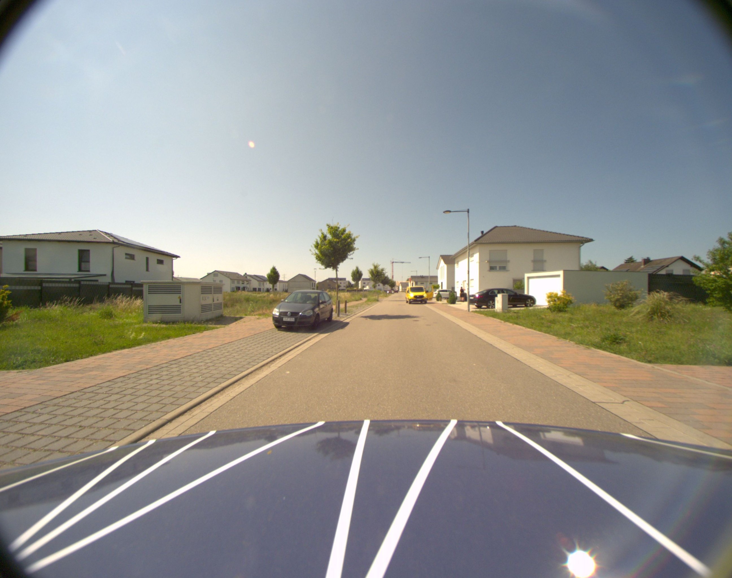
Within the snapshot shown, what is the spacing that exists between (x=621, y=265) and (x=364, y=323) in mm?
84668

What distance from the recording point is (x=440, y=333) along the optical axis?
9247mm

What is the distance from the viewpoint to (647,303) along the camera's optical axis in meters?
10.2

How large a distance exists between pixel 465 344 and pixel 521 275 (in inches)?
808

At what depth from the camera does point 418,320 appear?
1320 cm

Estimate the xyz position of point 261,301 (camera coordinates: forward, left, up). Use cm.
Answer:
(3655, 1512, -135)

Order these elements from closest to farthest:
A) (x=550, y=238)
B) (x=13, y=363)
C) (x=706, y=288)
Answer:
(x=13, y=363), (x=706, y=288), (x=550, y=238)

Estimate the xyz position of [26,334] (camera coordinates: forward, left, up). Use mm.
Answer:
(8144, 10788, -1353)

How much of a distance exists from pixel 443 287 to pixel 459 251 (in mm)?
15040

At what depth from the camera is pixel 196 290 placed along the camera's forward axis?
10.5 metres

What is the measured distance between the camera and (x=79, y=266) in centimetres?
2536

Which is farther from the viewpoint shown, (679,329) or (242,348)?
(679,329)

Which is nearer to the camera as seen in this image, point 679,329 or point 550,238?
point 679,329

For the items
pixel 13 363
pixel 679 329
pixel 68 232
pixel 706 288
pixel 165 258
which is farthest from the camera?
pixel 165 258

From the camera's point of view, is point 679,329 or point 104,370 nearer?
point 104,370

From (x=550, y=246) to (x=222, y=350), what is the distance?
27285mm

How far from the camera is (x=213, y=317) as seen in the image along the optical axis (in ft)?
39.7

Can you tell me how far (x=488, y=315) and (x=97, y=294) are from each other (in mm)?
28190

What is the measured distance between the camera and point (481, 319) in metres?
12.6

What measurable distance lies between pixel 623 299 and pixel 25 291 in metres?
34.3

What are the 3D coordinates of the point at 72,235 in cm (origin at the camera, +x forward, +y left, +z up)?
(2682, 3079, 587)

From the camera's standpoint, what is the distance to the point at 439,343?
25.1ft

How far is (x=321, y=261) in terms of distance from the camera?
14988 mm
